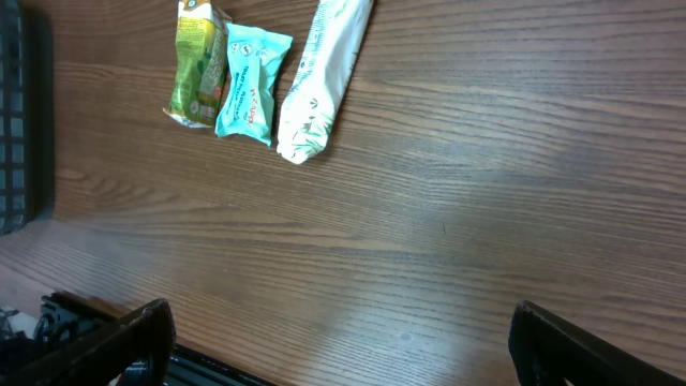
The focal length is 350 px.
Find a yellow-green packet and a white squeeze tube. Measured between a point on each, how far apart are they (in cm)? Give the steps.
Yellow-green packet: pixel (191, 110), depth ≈ 38.5 cm
White squeeze tube: pixel (298, 114), depth ≈ 35.7 cm
Difference in the image plane ≈ 12.3 cm
Depth difference = 38.5 − 35.7 = 2.8 cm
Straight-line distance = √(difference in the image plane² + depth difference²) = √(12.3² + 2.8²) = 12.6 cm
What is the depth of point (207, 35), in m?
0.366
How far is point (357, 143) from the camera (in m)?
0.370
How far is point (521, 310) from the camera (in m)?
0.090
